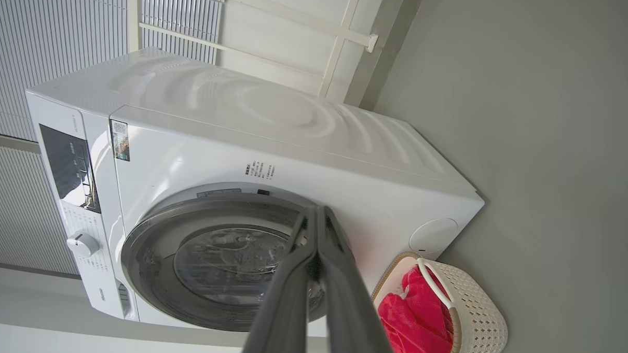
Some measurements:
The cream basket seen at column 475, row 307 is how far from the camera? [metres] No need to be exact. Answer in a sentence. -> The distance between the lens and the cream basket seen at column 475, row 307 is 0.41m.
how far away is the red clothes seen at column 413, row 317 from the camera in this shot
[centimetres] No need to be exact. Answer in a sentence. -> From the viewpoint of this photo, the red clothes seen at column 413, row 317 is 48cm away.
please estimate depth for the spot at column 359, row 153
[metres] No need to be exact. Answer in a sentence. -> The z-distance from the camera to the spot at column 359, row 153 is 0.53m.
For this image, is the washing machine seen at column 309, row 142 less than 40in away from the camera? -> Yes
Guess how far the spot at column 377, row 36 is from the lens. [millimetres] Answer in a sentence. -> Along the camera's viewing axis, the spot at column 377, row 36 is 1110mm out.
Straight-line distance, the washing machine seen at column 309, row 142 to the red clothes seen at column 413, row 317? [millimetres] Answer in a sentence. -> The distance separating the washing machine seen at column 309, row 142 and the red clothes seen at column 413, row 317 is roughly 403mm.
